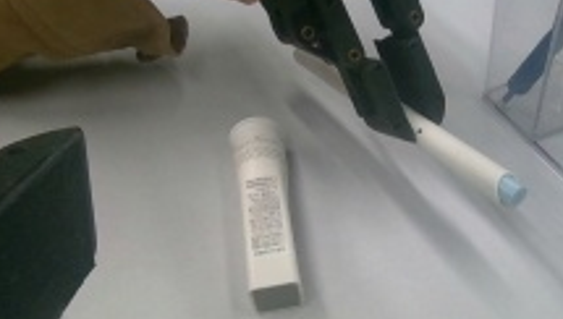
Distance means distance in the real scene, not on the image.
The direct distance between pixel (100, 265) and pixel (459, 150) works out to 15.9 cm.
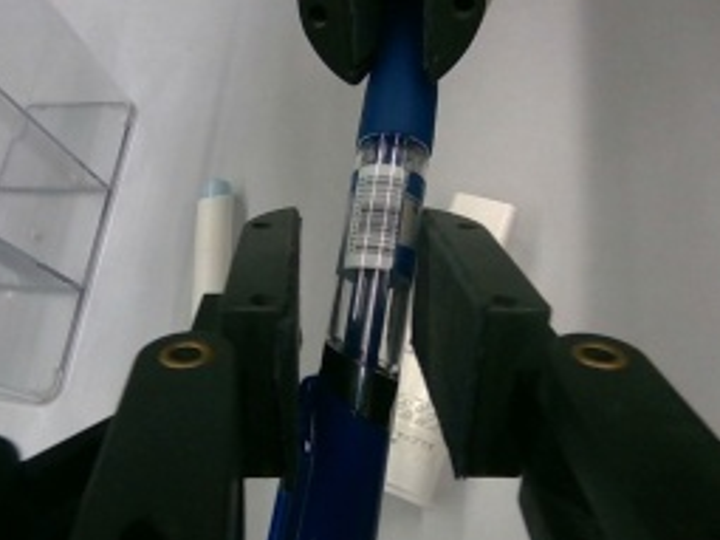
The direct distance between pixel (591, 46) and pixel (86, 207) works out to 18.9 cm.
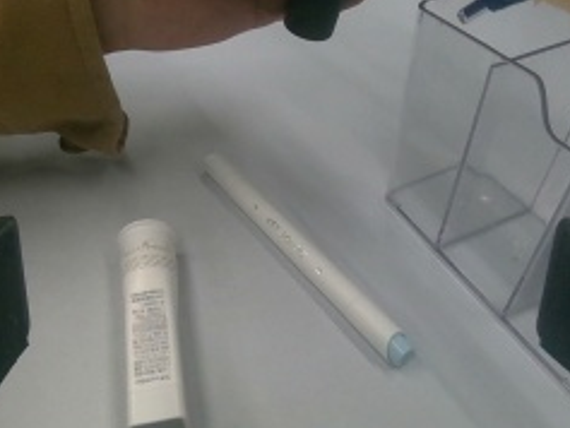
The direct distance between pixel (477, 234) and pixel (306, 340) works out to 8.1 cm.
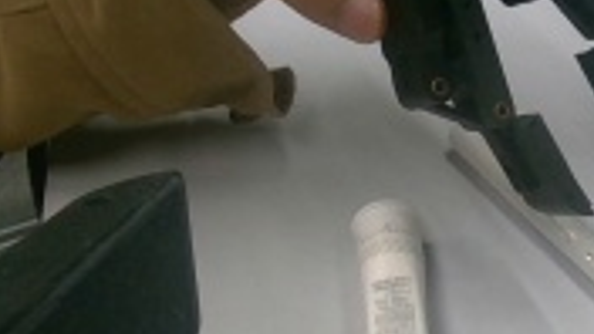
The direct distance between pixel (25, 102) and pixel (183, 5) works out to 8.2 cm.
